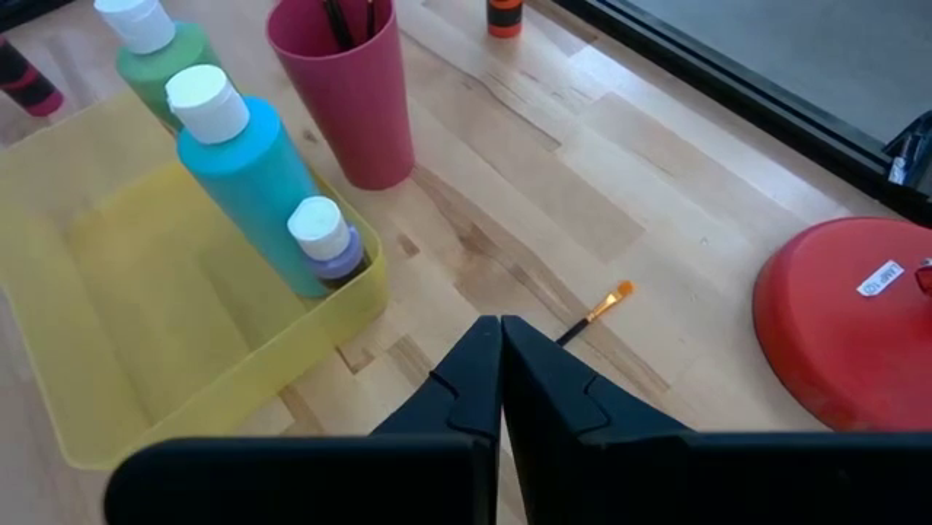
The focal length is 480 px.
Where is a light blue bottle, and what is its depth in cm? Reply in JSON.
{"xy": [238, 153], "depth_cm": 21.0}
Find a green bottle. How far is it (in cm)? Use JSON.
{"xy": [166, 45], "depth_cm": 24.6}
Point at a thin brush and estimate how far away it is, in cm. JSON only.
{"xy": [626, 289], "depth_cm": 31.5}
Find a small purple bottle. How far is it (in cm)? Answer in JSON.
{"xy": [328, 239], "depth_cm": 23.3}
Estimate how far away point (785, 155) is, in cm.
35.9
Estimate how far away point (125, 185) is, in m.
0.390
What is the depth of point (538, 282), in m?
0.323
